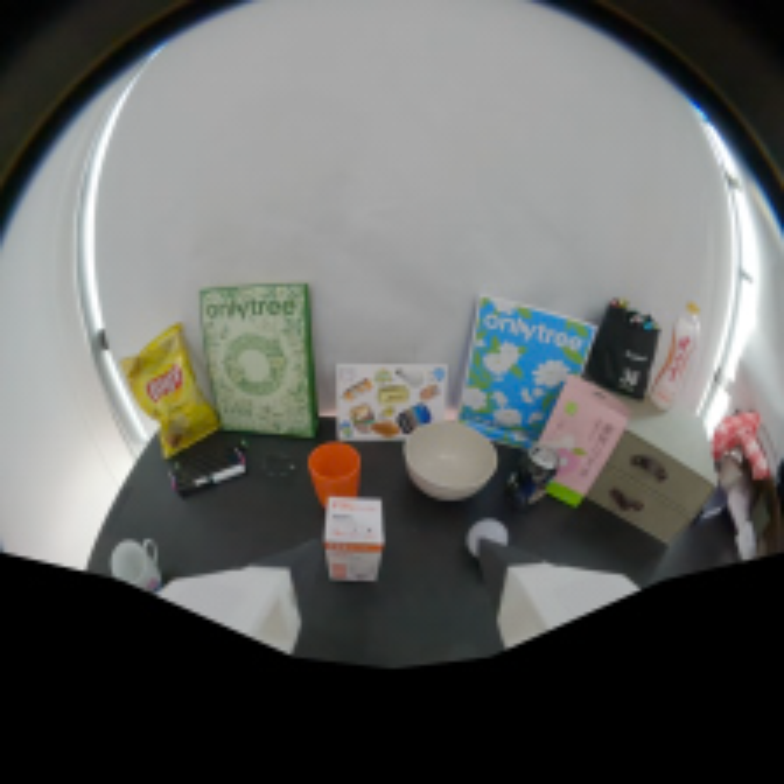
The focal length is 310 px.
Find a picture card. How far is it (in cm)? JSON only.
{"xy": [390, 400], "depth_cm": 57.5}
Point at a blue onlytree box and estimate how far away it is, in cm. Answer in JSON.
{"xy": [523, 369], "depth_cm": 50.2}
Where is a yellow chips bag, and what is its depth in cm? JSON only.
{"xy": [169, 390], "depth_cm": 47.0}
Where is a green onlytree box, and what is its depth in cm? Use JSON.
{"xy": [257, 358], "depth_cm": 50.0}
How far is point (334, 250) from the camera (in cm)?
43.8
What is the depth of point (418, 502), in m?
0.474
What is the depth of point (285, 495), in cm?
46.2
